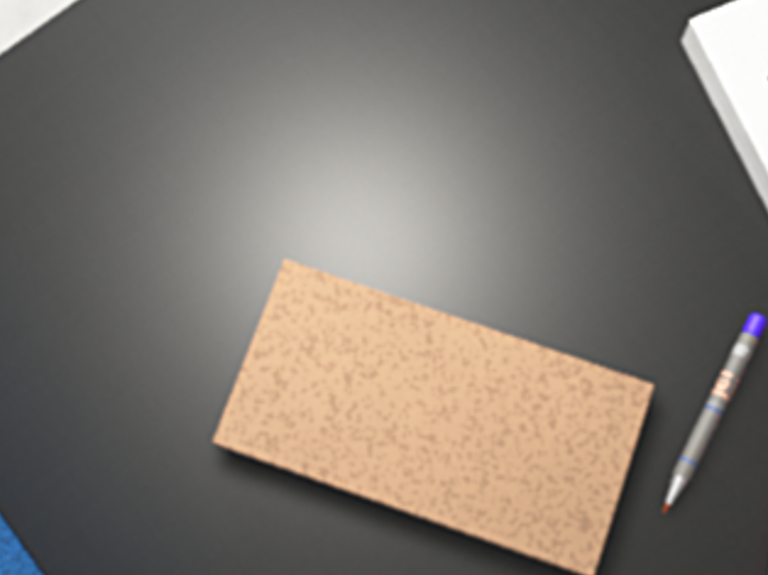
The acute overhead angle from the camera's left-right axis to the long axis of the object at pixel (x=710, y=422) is 61°.
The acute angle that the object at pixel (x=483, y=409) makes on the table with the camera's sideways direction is 20°.
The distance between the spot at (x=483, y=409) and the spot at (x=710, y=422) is 126 mm.
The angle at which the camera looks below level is 75°.
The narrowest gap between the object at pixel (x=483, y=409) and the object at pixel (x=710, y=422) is 26 mm.
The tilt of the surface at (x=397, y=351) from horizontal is 0°.
